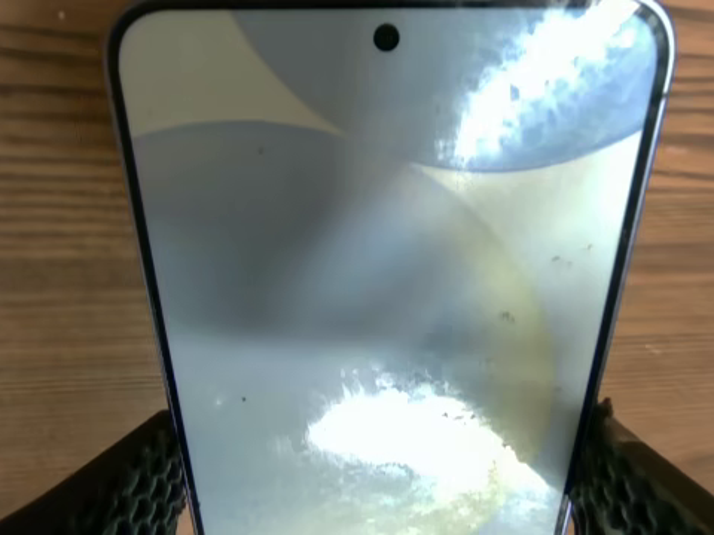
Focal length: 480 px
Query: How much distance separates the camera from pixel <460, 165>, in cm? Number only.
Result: 7.1
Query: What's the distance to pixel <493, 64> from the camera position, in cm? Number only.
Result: 6.6
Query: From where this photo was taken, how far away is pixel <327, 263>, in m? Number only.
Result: 0.077
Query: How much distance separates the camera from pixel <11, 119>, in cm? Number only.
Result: 11.1
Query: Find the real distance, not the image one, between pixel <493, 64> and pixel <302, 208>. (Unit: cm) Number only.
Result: 3.4
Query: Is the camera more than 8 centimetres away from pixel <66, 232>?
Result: yes
